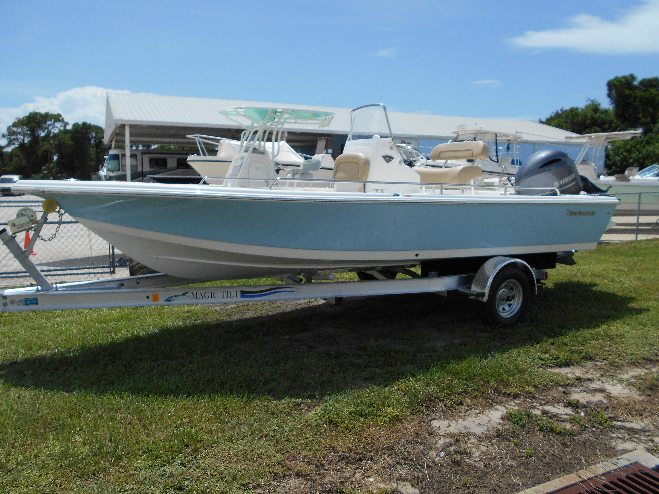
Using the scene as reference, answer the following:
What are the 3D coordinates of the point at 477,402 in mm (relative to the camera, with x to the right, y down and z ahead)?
(1105, 1163, 3391)

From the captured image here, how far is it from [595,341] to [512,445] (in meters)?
2.36

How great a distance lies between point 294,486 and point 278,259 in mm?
2182

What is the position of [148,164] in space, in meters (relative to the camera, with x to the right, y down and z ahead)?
(-6.87, -3.14, 17.20)

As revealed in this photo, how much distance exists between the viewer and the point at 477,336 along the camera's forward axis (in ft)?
15.8

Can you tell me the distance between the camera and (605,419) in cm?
321

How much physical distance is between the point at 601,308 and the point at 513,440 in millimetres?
3607

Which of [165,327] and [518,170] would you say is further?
[518,170]

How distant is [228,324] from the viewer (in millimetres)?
5188

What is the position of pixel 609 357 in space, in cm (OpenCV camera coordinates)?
(263, 104, 426)

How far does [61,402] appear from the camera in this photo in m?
3.26

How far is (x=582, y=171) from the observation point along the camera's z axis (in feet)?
41.5

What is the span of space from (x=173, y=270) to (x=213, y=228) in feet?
2.28

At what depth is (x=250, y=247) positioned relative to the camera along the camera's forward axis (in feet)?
13.2

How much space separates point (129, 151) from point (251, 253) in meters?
13.1

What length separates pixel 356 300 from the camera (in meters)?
6.45

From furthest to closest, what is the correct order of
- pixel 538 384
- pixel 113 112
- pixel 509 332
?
1. pixel 113 112
2. pixel 509 332
3. pixel 538 384

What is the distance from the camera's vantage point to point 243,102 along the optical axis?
22.3 m

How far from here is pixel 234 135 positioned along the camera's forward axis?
1930 cm

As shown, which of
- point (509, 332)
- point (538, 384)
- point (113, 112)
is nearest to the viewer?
point (538, 384)

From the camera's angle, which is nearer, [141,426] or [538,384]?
[141,426]

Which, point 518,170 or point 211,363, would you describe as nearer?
point 211,363

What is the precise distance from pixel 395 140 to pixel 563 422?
4.39 m
